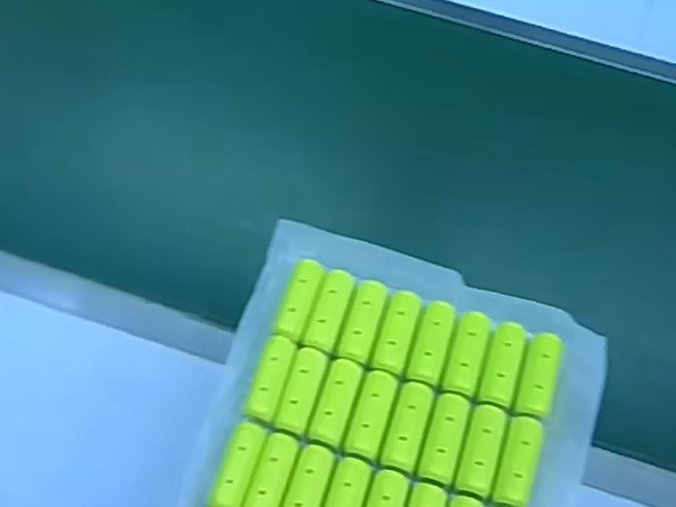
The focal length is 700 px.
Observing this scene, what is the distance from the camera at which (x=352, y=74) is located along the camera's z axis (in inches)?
44.14

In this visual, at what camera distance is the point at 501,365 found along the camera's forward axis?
618 mm

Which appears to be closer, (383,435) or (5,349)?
(383,435)

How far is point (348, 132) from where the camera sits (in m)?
1.138

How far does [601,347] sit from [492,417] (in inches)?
24.33

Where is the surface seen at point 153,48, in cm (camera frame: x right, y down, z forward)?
(-29.0, -31.2, 111.2)

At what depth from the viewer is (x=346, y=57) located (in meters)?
1.114

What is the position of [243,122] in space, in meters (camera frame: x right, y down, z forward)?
(-0.153, -0.203, 1.135)

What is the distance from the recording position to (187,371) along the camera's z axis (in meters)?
0.867

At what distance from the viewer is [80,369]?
86.8 centimetres

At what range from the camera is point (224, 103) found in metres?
1.129

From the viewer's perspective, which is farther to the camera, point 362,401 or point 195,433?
point 195,433

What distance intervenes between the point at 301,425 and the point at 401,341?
0.384 ft

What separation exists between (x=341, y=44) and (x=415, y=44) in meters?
0.112

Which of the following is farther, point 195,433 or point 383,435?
point 195,433

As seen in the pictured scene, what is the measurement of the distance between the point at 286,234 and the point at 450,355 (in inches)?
7.62

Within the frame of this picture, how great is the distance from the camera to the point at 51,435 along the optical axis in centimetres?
81.2

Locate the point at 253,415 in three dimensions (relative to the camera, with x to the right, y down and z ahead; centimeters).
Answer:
(-7.3, 14.1, 59.0)

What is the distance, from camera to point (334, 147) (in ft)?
3.740

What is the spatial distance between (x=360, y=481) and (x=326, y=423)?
58 millimetres

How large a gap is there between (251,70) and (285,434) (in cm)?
69.8
